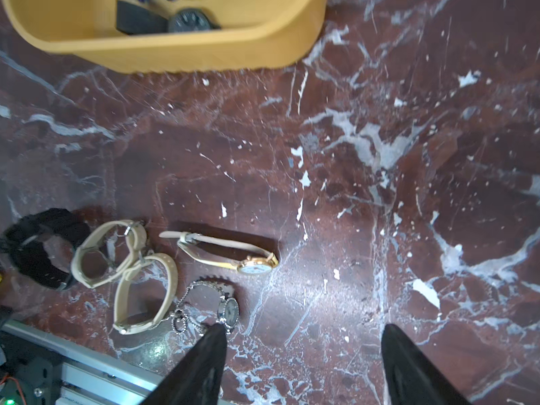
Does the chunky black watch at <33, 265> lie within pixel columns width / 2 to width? no
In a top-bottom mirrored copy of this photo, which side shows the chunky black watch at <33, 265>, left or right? left
